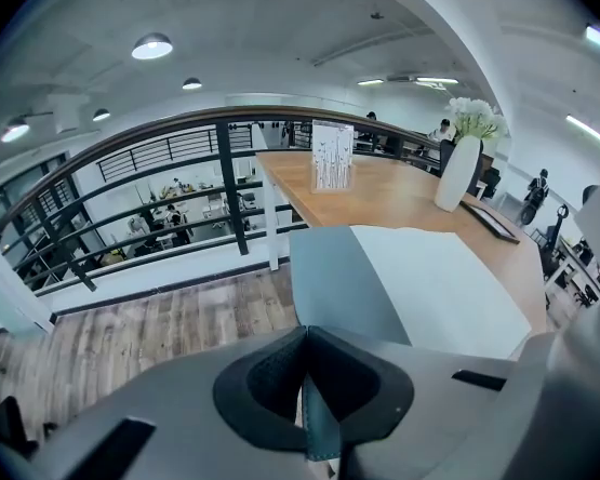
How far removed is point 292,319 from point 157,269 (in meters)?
1.075

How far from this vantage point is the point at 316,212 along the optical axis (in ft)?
0.919

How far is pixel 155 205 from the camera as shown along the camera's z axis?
0.759 metres

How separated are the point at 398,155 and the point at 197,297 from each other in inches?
73.77

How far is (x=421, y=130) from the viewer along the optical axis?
377.9 cm

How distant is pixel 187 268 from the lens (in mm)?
1047

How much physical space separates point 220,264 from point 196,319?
40.5 centimetres

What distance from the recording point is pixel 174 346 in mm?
693

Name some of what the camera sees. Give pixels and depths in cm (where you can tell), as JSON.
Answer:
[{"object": "notebook", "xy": [444, 291]}, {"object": "dark railing", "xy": [229, 183], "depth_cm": 85.0}]

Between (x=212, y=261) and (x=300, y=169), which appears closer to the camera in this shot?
(x=300, y=169)

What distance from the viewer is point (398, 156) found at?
117.2 centimetres

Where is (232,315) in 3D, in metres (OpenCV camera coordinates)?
(-0.405, 0.447, 0.886)

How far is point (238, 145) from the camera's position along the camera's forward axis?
5.117 metres

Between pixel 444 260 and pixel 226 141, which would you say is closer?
pixel 444 260

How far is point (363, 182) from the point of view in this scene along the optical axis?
1.480 feet

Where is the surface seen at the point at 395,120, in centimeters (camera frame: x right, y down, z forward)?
(308.4, -399.8, 430.7)

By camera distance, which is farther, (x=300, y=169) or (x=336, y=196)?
(x=300, y=169)

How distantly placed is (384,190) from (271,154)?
0.533 metres
